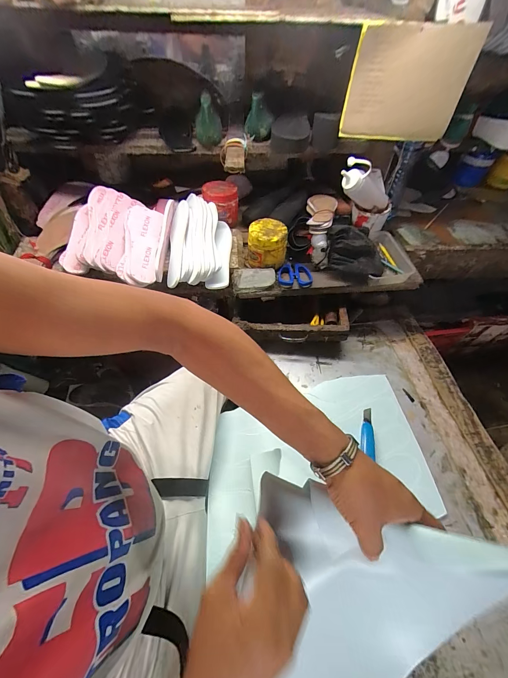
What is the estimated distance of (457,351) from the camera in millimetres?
1263

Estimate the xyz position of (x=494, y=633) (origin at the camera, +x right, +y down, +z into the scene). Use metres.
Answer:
(0.386, 0.472, 0.446)

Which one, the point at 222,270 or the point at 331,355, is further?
the point at 331,355

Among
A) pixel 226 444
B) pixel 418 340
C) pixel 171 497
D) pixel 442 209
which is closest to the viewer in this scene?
pixel 171 497

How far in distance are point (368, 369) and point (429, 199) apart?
604mm

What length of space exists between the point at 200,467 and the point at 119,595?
282mm

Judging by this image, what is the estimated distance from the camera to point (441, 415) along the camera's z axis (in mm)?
669

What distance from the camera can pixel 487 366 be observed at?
1275mm

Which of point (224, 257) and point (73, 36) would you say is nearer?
point (224, 257)

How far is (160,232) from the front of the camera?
0.705 meters

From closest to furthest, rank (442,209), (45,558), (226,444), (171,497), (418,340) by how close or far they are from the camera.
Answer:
(45,558), (171,497), (226,444), (418,340), (442,209)

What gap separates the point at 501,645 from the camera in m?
0.439

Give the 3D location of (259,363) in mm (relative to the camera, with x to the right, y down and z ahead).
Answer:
(6, 30, 332)

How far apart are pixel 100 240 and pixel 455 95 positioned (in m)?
0.821

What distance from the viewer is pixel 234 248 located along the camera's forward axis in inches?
28.51

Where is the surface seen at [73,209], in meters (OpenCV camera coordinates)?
(-0.504, -0.361, 0.777)

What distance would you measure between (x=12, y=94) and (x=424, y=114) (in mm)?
898

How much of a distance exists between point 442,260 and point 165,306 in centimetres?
80.7

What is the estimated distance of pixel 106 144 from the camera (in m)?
0.692

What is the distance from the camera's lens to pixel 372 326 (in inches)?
31.95

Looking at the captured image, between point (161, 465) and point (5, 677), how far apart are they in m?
0.342

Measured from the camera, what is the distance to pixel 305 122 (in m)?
0.690

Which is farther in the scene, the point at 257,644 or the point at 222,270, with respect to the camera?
the point at 222,270
